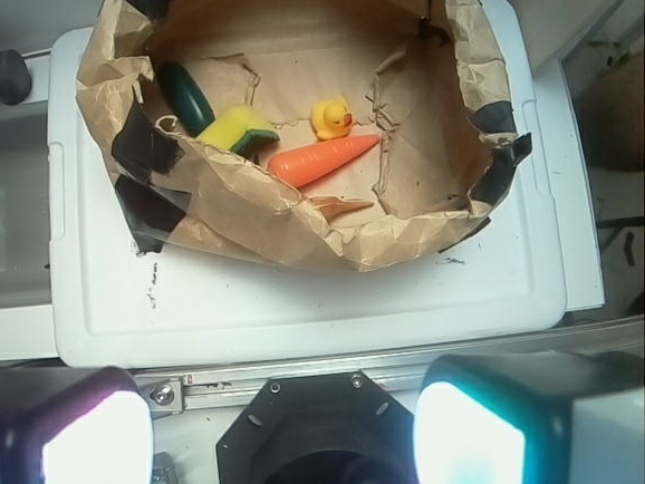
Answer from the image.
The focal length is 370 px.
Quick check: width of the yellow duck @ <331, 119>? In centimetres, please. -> 3.1 cm
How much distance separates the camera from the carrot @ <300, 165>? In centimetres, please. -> 27.8 cm
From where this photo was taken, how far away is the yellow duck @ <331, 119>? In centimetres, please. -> 27.7 cm
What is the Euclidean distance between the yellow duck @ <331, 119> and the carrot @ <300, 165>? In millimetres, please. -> 42 mm
